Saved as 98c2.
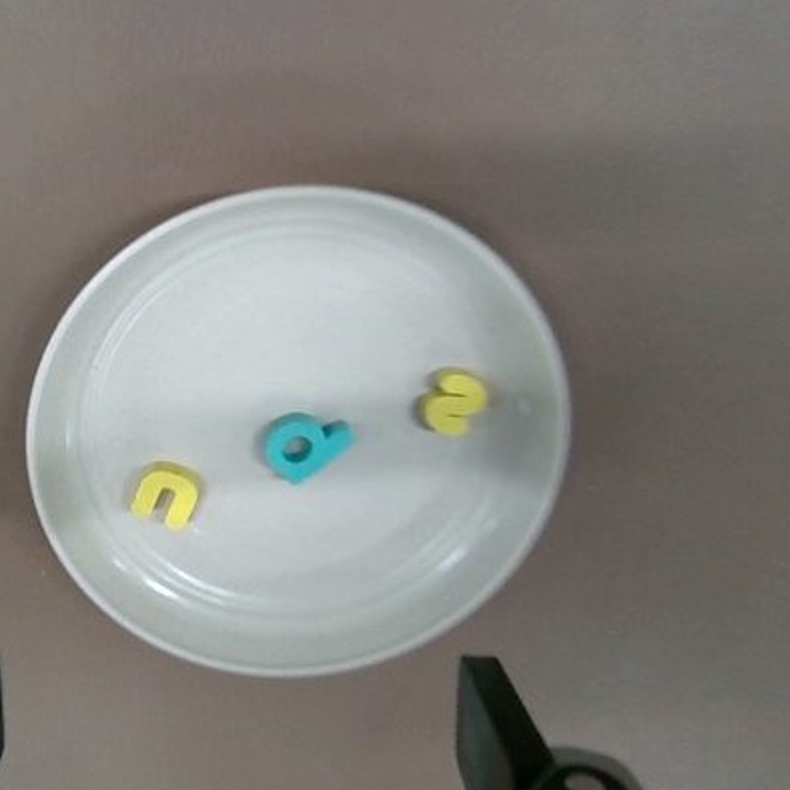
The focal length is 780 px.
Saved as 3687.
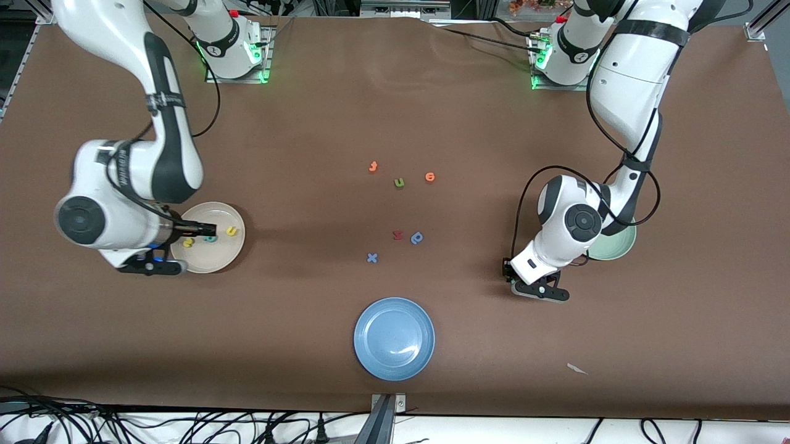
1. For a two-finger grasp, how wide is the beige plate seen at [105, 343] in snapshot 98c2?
0.199 m
